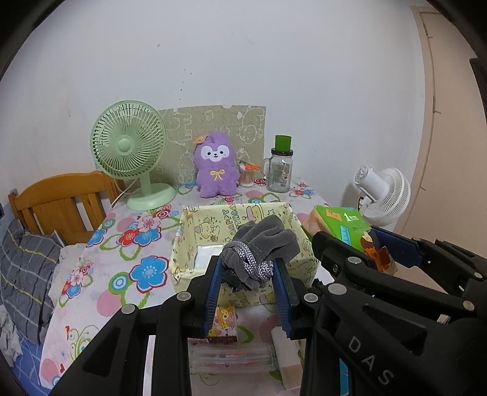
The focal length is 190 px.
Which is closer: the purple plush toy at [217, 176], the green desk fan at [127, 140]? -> green desk fan
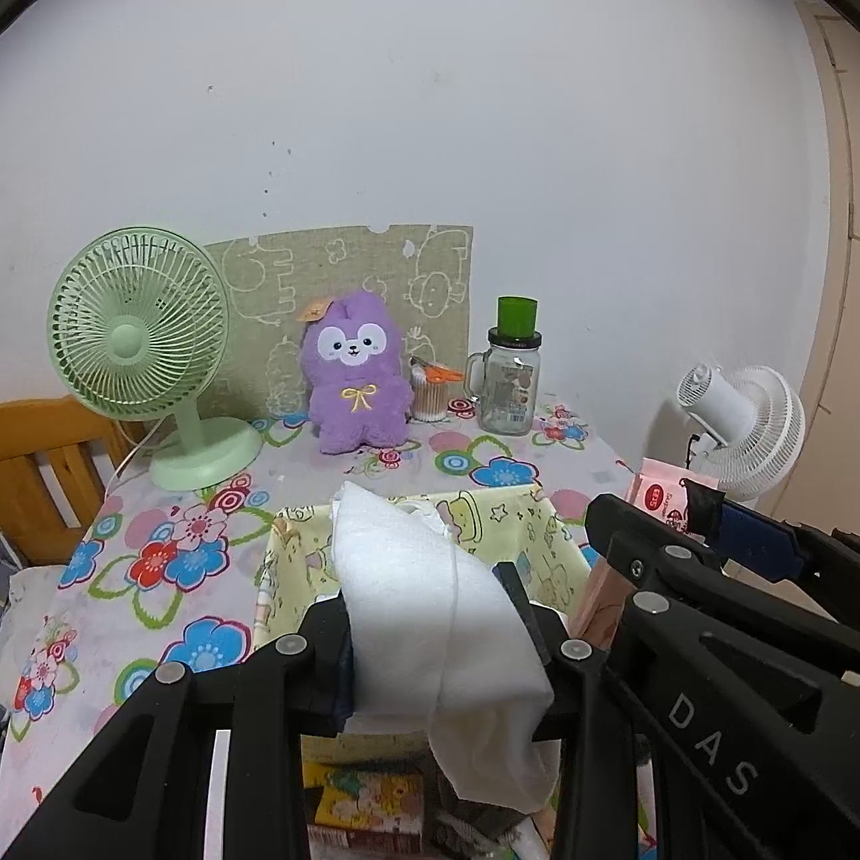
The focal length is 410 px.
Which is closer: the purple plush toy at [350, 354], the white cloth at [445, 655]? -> white cloth
